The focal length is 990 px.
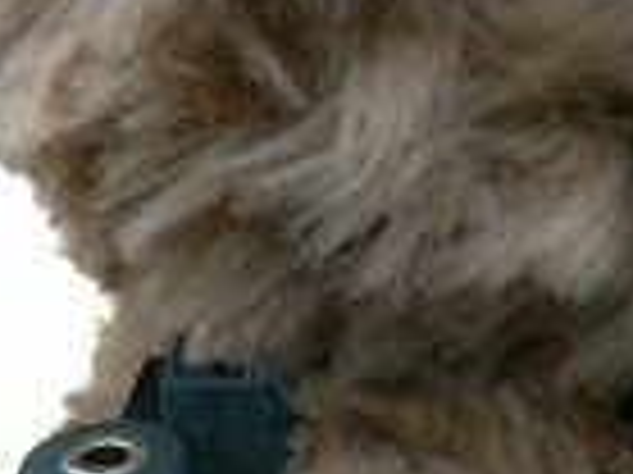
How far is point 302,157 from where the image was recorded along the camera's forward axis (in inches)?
3.09

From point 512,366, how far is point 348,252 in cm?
1.8

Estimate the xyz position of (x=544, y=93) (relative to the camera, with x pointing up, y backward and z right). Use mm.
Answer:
(11, -75, 17)

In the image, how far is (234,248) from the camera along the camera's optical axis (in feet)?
0.270

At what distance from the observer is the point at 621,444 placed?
0.085m

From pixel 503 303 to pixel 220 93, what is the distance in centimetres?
2.8

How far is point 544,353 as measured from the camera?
85 mm

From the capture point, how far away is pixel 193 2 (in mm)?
76

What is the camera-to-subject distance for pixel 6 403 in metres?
0.306

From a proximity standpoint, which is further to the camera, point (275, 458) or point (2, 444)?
point (2, 444)

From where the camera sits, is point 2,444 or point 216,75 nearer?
point 216,75

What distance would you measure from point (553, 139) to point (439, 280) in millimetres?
14

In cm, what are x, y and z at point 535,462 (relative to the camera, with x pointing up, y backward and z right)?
(-2.0, -8.4, 1.9)

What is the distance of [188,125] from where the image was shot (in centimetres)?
8.0

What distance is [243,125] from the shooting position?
0.260ft

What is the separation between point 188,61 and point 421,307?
2.7cm

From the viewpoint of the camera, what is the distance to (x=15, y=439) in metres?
0.294

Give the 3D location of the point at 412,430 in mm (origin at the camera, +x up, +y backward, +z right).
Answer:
(-17, -85, 8)
